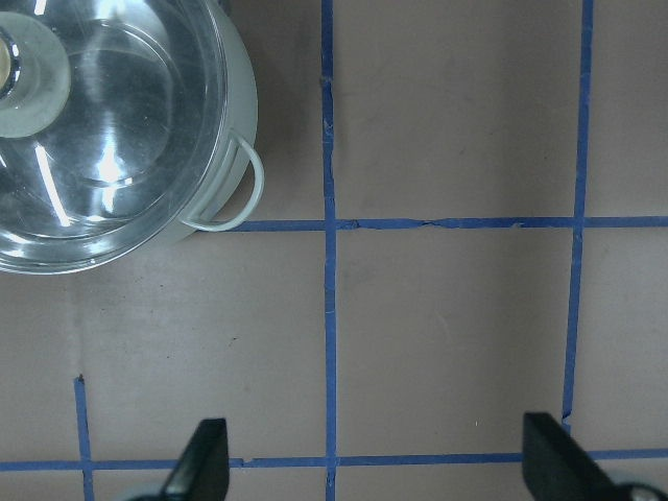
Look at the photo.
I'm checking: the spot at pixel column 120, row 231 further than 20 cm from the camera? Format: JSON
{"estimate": true}
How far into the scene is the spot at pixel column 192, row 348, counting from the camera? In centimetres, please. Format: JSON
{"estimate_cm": 46.9}
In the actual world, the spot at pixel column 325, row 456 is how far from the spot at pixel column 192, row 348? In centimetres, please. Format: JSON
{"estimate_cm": 17.0}
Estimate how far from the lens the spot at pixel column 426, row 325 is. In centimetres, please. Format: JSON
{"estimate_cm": 47.0}
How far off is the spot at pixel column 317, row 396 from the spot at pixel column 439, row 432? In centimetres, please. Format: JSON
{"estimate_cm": 12.8}
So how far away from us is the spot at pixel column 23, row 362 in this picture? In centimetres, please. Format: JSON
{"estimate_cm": 46.8}
